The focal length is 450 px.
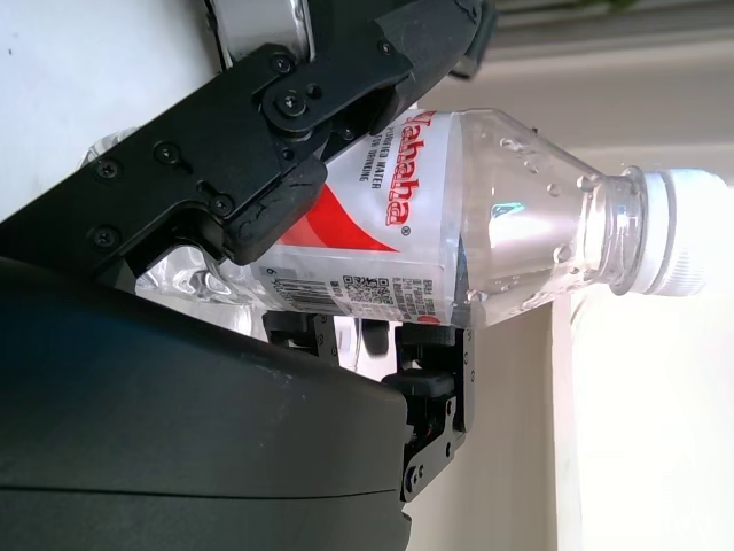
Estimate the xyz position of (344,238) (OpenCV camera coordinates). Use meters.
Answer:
(-0.007, -0.008, 0.098)

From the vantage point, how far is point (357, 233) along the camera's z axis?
9.8cm

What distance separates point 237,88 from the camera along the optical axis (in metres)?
0.078

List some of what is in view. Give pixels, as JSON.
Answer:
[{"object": "bottle", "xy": [505, 219]}]

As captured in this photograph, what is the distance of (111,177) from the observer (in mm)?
68

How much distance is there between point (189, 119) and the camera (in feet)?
0.243

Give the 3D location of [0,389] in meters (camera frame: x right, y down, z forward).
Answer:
(-0.037, 0.011, 0.044)

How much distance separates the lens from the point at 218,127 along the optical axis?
76 millimetres

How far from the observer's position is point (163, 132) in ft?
0.237

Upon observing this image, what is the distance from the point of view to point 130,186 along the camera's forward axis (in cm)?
6.9

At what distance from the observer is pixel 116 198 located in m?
0.068
